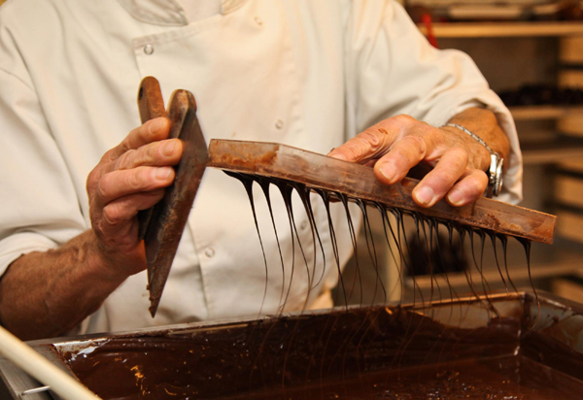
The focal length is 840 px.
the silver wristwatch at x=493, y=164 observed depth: 675 mm
